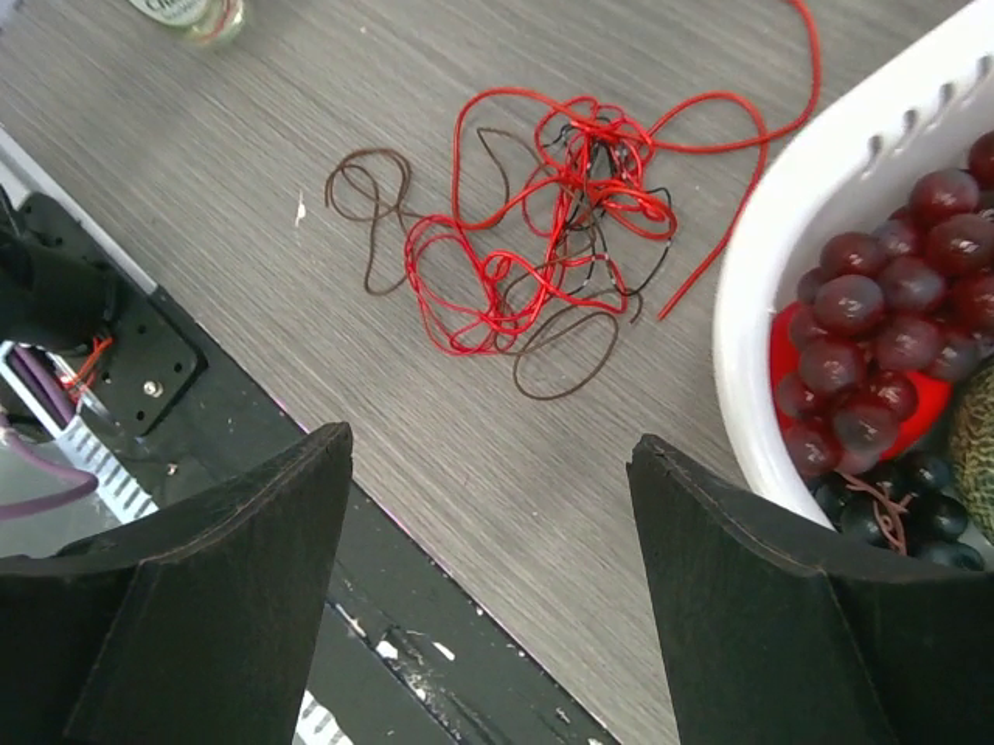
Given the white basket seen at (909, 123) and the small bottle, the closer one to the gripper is the white basket.
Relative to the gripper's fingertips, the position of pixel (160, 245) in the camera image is higher.
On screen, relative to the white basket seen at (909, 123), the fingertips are lower.
